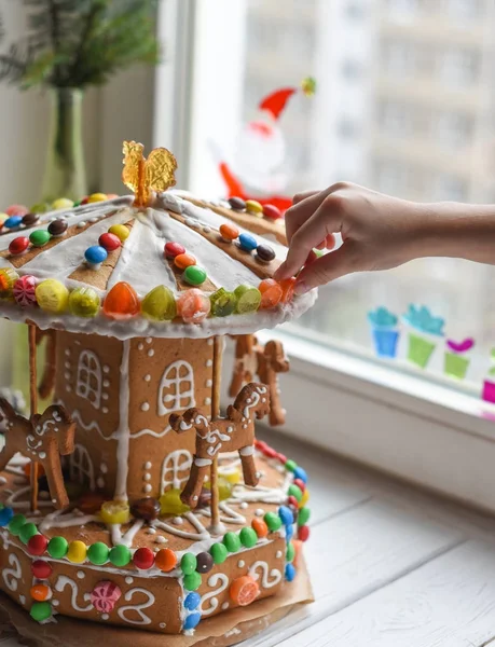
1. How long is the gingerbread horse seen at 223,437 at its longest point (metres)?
Approx. 0.093 metres.
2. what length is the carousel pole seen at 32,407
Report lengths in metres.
Approx. 0.127 metres.
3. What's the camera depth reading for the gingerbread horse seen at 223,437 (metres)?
Approx. 0.979 metres.
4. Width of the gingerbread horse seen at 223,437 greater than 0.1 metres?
No.
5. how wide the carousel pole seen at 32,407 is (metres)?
Approx. 0.004 metres.
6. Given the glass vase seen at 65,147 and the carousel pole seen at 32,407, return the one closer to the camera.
The carousel pole.
